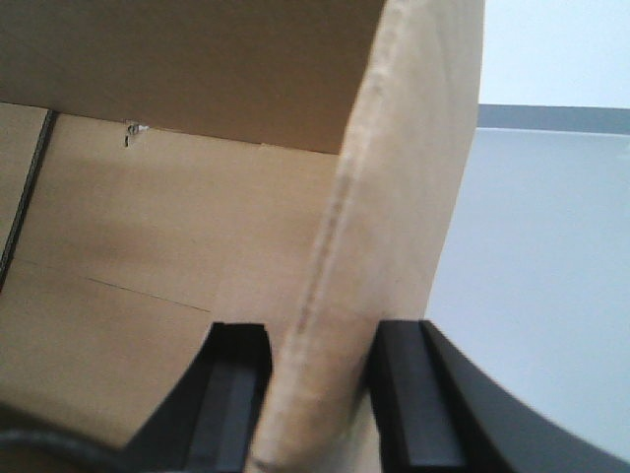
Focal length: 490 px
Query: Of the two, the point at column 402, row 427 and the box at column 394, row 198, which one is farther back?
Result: box at column 394, row 198
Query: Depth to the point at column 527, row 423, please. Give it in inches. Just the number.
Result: 2.7
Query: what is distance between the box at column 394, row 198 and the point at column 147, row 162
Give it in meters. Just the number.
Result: 0.325
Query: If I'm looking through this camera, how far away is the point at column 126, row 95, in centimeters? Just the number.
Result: 33.3
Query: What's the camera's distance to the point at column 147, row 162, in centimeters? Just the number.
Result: 38.5
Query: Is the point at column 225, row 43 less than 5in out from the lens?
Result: No.
